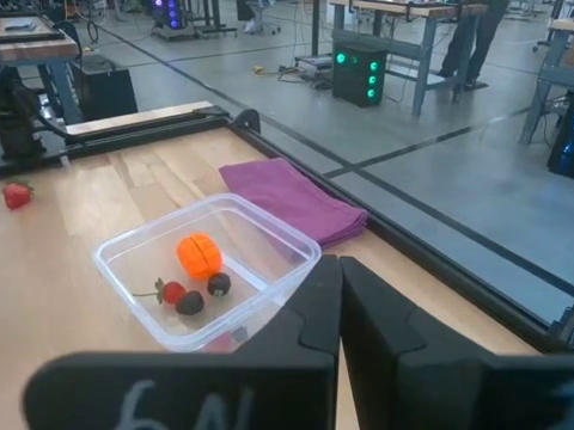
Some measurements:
The estimated depth of the orange ball from the camera is 16.1 inches.
Width-wise, the orange ball comes in at 1.7 inches.
